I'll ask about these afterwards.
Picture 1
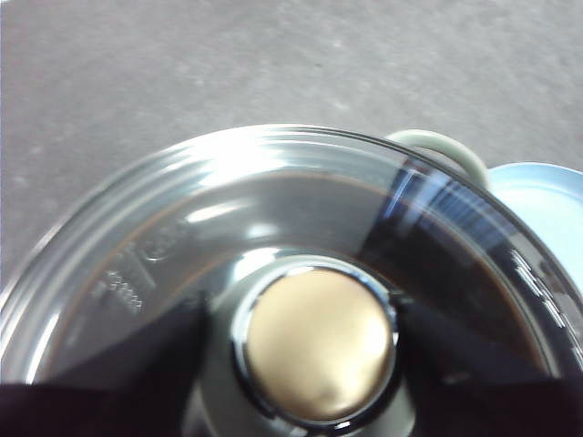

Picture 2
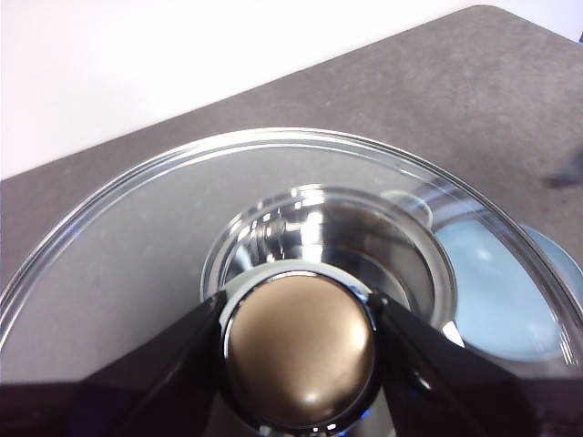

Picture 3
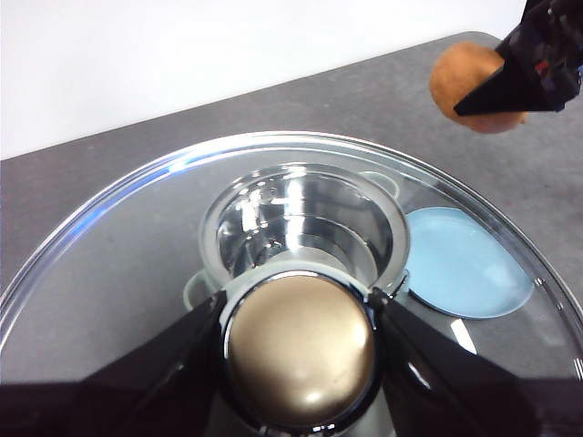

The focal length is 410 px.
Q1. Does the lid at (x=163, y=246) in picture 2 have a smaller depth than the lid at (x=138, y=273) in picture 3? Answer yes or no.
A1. Yes.

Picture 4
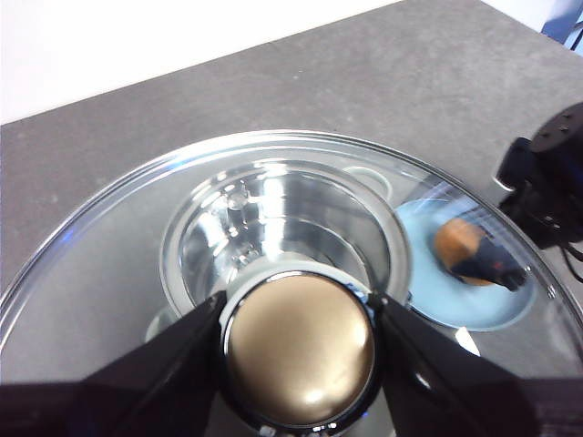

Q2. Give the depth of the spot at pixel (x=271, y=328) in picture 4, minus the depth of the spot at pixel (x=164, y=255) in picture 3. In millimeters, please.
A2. -487 millimeters.

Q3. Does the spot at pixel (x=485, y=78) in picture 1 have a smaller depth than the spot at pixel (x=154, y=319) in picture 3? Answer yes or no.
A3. Yes.

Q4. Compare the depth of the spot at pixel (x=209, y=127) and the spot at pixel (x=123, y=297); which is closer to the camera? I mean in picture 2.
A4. The spot at pixel (x=123, y=297).

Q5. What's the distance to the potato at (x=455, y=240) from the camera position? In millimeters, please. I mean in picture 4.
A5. 510 millimeters.

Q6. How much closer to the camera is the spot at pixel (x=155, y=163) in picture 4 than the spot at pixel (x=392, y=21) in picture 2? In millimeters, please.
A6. 752 millimeters.

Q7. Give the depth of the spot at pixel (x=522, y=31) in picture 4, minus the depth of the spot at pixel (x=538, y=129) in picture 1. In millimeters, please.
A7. 519 millimeters.

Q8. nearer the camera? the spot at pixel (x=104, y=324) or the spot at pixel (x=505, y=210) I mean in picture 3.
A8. The spot at pixel (x=104, y=324).

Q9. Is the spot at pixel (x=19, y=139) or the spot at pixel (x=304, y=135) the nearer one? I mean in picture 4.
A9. The spot at pixel (x=304, y=135).

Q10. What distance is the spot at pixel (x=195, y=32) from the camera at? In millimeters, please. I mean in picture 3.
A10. 794 millimeters.

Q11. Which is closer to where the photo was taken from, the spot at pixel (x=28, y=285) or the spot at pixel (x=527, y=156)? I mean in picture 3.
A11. The spot at pixel (x=28, y=285).

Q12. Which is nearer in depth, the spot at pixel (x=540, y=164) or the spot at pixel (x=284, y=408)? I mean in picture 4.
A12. The spot at pixel (x=284, y=408).

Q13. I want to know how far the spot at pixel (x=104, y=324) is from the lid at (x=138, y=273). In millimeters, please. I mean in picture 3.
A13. 78 millimeters.

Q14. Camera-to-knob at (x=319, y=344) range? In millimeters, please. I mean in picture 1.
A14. 115 millimeters.

